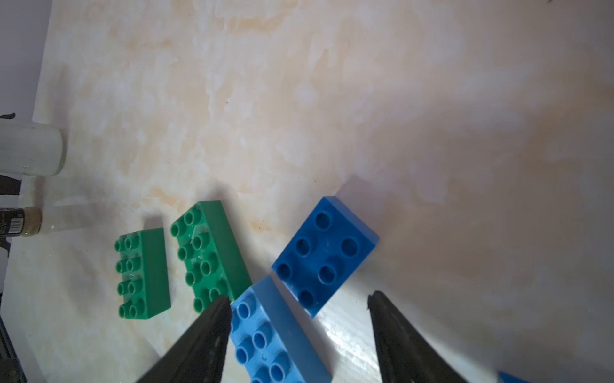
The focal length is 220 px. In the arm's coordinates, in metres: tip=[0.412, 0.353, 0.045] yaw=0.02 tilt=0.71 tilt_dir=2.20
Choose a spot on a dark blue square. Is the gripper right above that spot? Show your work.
Dark blue square: pixel (323, 255)
Spot straight below the gripper: (313, 298)
Offset right in the image ≈ 0.005 m
Offset up in the image ≈ 0.020 m
Image right, in the arm's axes = (cos(yaw), sin(yaw)) = (cos(0.02), sin(0.02)) = (1.000, 0.020)
Image up, in the arm's axes = (-sin(yaw), cos(yaw)) = (-0.020, 1.000)
Move = offset right × image right + offset up × image up = 0.005 × (1.000, 0.020) + 0.020 × (-0.020, 1.000) = (0.005, 0.020) m
Target = tip + move = (0.412, 0.353) + (0.005, 0.020) = (0.417, 0.373) m
Distance to move = √(0.005² + 0.020²) = 0.021 m
Lined up (within 0.02 m)? 0.021 ≥ 0.02, so no
